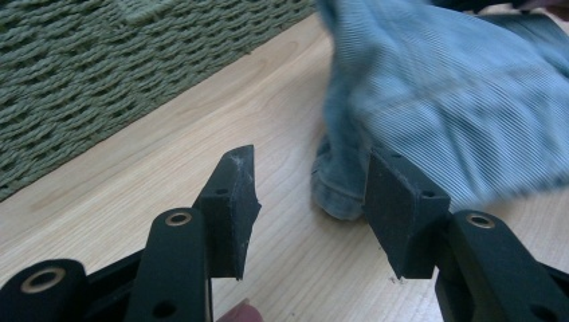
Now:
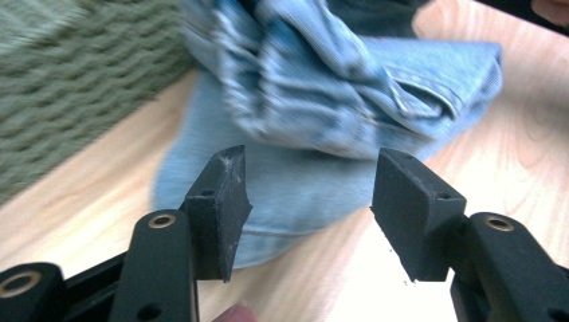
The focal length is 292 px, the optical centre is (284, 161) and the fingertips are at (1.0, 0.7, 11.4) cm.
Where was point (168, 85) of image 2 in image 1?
[260, 44]
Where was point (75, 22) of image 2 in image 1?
out of view
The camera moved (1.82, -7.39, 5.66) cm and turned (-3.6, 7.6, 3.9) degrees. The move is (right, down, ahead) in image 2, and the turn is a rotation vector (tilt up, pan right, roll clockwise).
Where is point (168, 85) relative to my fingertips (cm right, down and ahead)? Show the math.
In image 1: (260, 44)
Lens distortion: small
Corrected for the turn = (260, 44) rotated by (3.6, -7.6, -3.9) degrees = (210, 23)
Shift in y = 23 − 85 = -62 px
Pixels from centre = 23 − 161 = -138 px
Depth = (focal length × move down − pixels from centre × move ahead) / shift = (292 × (-7.39) − (-138) × 5.66) / (-62) = (-2157.88 − (-781.08)) / (-62) = -1376.8 / (-62) = 22.2 cm
Right of the camera = (x − centre x) × depth / focal length = (168 − 284) × 22.2 / 292 = -8.8 cm
Down from the camera = (y − centre y) × depth / focal length = (85 − 161) × 22.2 / 292 = -5.8 cm
From the fingertips = (right, down, depth) − fingertips = (-8.8, -5.8, 22.2) − (1.0, 0.7, 11.4) = (-9.8, -6.5, 10.8) cm
Is that point where the fingertips would close? no
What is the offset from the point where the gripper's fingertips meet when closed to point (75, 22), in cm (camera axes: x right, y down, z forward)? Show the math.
In image 1: out of view, so can't triangulate
Depth ≈ 14.9 cm
Right of the camera ≈ -10.8 cm
Down from the camera ≈ -7.2 cm
From the fingertips = (right, down, depth) − fingertips = (-10.8, -7.2, 14.9) − (1.0, 0.7, 11.4) = (-11.8, -7.9, 3.5) cm
Is that point where the fingertips would close? no
